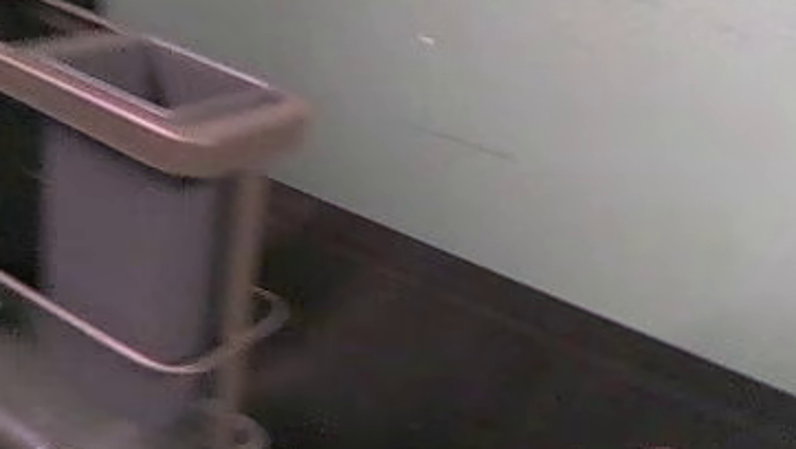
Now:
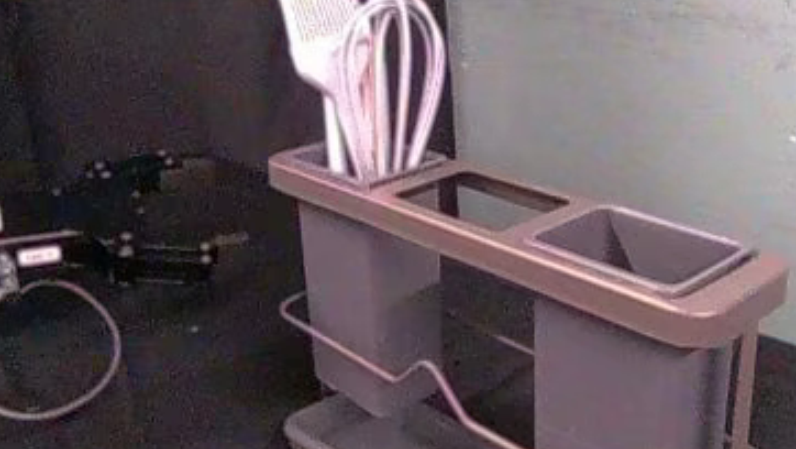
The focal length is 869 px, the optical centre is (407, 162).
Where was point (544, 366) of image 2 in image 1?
[57, 199]
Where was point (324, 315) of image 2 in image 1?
out of view
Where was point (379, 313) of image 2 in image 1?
out of view
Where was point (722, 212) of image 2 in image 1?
[356, 105]
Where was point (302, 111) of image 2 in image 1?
out of view
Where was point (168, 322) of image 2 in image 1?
out of view
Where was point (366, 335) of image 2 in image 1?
out of view
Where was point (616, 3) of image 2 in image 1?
out of view
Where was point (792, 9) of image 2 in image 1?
out of view
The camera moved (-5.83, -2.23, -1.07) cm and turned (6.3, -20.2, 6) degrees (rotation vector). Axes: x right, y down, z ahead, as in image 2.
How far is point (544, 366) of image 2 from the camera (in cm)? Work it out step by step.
In image 1: (57, 199)
Lens distortion: small
Corrected for the turn = (57, 199) rotated by (-6.3, 20.2, -6) degrees = (388, 309)
Shift in x = 388 - 544 = -156 px
Pixels from centre = 388 - 407 = -19 px
Depth = (focal length * move right - pixels from centre * move ahead) / shift = (869 * (-5.83) - (-19) * (-1.07)) / (-156) = (-5066.27 - 20.33) / (-156) = -5086.6 / (-156) = 32.6 cm
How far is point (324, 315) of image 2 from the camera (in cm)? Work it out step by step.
In image 1: out of view, so can't triangulate
Depth by eye ≈ 42.6 cm
